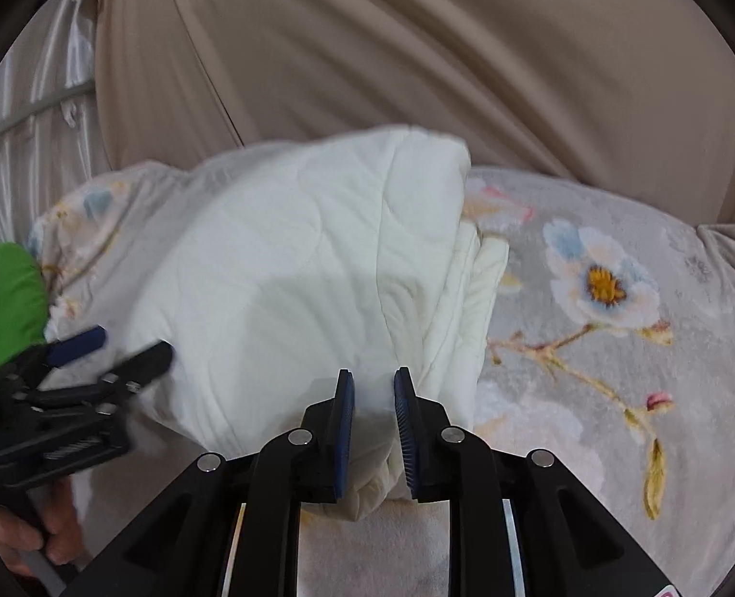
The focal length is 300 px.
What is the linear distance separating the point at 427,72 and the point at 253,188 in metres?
0.313

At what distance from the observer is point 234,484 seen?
0.196 ft

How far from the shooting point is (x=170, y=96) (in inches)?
16.19

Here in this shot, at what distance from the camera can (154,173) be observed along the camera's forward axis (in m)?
0.508

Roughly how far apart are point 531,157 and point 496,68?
0.520 feet

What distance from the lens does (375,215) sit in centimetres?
16.2

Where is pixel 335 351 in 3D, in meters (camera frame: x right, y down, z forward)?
(-0.014, 0.023, 0.127)

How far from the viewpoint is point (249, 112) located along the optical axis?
1.464ft

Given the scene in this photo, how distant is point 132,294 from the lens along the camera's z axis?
1.139ft

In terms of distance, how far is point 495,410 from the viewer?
0.197 m

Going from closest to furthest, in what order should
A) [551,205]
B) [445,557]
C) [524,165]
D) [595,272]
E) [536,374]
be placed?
[445,557], [536,374], [595,272], [551,205], [524,165]

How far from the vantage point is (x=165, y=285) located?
0.166 m

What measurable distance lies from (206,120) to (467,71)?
49.6 centimetres

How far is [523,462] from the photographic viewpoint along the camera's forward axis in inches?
2.44

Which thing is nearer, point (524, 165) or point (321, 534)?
point (321, 534)

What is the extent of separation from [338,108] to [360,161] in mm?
313

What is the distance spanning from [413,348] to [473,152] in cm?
40.4

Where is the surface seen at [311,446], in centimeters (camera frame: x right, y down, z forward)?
(-1.5, 3.8, 6.9)

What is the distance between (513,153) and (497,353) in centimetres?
33.6

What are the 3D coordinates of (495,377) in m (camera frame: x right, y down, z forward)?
(0.104, 0.064, 0.218)

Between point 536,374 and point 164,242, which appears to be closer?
point 536,374

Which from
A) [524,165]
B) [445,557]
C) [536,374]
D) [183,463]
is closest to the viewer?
[445,557]

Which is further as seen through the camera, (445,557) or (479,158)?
(479,158)
